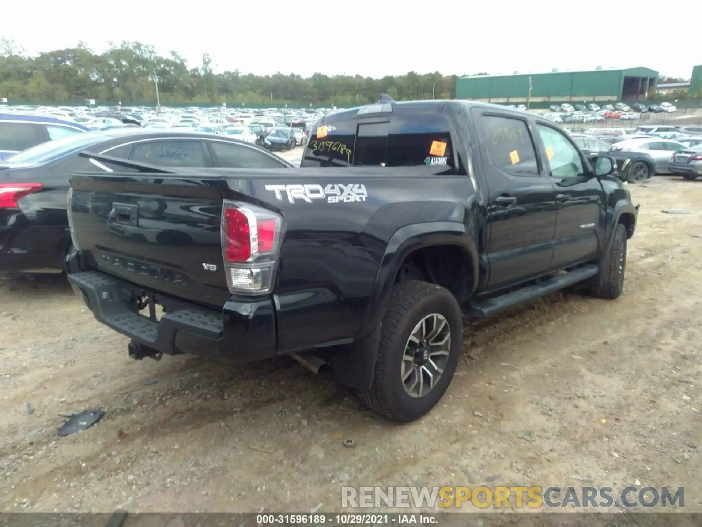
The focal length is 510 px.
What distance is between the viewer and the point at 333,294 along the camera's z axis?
2.56 m

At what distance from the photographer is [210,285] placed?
2.49 m

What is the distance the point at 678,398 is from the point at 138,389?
3.74 m

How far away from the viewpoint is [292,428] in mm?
3113

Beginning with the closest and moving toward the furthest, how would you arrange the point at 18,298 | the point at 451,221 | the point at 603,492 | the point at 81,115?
1. the point at 603,492
2. the point at 451,221
3. the point at 18,298
4. the point at 81,115

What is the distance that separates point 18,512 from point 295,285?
67.2 inches

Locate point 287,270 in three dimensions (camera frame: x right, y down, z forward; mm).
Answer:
(-299, 32, 2389)

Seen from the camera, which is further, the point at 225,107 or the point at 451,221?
the point at 225,107

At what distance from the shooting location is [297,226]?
240 centimetres

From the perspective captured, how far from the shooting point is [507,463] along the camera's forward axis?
283 cm

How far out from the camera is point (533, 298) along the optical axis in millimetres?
4133

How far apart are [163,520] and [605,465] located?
7.66 ft

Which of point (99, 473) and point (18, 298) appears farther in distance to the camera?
point (18, 298)

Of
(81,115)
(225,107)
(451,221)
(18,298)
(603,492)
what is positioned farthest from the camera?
(225,107)

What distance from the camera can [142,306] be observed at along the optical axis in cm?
312

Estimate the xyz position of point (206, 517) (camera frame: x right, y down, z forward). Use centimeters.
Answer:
(-69, 120, 240)

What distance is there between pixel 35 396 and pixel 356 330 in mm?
2355

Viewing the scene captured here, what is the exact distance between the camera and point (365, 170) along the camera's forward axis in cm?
305

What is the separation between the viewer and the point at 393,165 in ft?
12.4

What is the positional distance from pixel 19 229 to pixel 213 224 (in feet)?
11.2

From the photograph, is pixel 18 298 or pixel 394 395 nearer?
pixel 394 395

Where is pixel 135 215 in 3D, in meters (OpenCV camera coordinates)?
(-1.18, -0.26, 2.77)

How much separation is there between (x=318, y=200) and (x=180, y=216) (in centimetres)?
69
